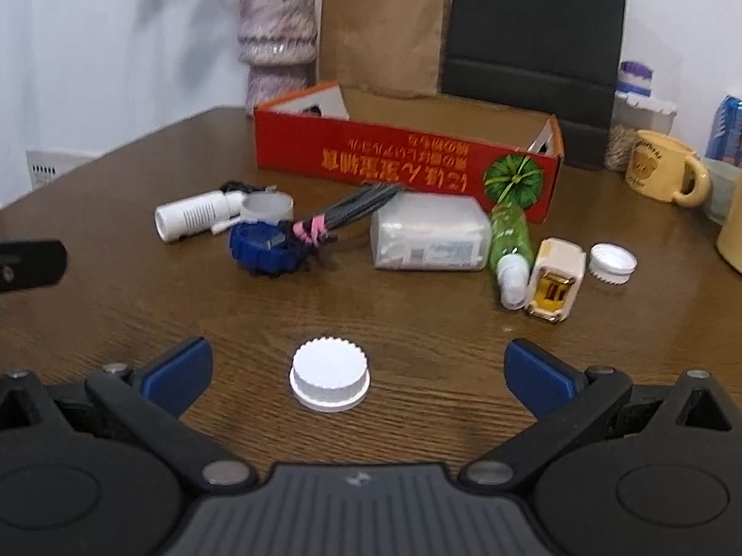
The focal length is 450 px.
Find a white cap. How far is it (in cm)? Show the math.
Pixel: (330, 369)
Endpoints: (289, 375), (369, 375)
Size in the image = 369 - 289 = 80 px
Actual size ~ 4.0 cm
Depth = focal length * actual size / size in the image = 450 * 4.0 / 80 = 22.5 cm
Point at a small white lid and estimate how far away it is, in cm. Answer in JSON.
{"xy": [611, 263], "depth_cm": 32.7}
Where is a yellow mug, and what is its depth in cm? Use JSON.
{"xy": [662, 160], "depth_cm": 50.1}
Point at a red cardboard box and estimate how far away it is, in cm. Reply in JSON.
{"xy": [484, 152], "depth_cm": 41.1}
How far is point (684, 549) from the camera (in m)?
0.033
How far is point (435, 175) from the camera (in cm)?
44.2
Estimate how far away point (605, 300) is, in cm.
31.1
